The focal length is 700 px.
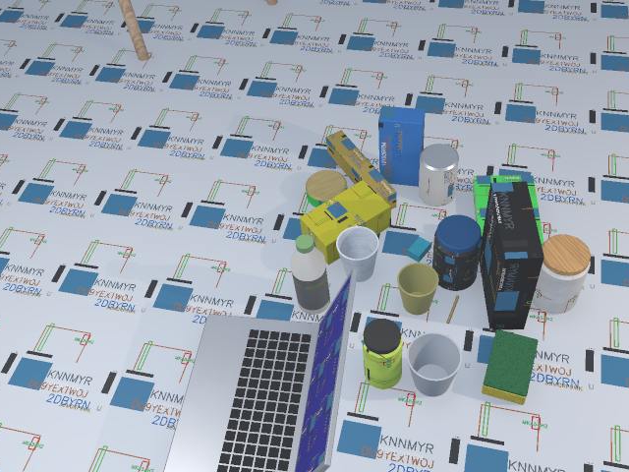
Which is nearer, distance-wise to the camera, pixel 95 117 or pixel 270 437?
pixel 270 437

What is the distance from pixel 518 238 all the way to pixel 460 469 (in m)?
0.368

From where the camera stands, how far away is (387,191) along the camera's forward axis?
1.388 metres

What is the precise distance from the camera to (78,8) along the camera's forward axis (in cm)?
196.8

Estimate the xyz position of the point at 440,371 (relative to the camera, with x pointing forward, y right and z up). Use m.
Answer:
(1.189, 0.213, -0.228)

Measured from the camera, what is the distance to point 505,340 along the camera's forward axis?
1.176 meters

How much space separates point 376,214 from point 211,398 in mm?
454

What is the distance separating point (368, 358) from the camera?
1.113 metres

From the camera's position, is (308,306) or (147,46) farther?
(147,46)

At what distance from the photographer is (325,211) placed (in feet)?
4.433

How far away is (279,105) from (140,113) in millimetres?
334

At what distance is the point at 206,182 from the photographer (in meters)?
1.512

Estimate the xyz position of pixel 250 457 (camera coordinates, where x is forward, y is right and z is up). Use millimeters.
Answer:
(1117, -102, -352)

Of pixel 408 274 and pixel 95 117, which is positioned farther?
pixel 95 117

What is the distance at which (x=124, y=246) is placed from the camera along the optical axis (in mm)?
1424

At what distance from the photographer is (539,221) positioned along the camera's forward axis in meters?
1.333

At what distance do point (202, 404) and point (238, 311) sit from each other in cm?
19.4
